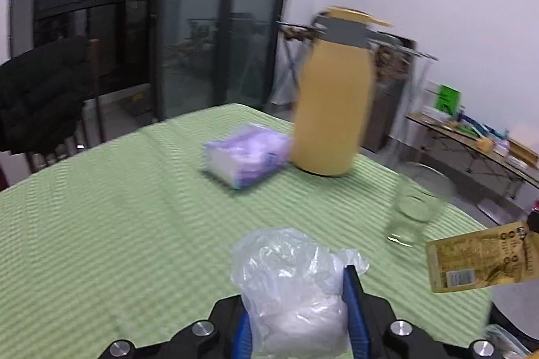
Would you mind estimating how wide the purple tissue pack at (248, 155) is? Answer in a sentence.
To grasp the purple tissue pack at (248, 155), the gripper must open about 9.6cm.

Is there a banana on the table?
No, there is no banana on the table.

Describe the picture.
A gripper holds a crumpled clear plastic bag over a table with a pale green cover, where a tall yellow jug, a purple and white pack and a clear cup stand, while a gold packet is held up at the right.

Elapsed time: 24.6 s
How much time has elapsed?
24.6 s

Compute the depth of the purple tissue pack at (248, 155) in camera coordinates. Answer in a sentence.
The distance between the camera and the purple tissue pack at (248, 155) comes out to 44.0cm.

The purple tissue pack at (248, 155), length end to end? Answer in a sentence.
Measured end to end, the purple tissue pack at (248, 155) is approximately 15.8cm.

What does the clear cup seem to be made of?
It seems to be made of glass or clear plastic.

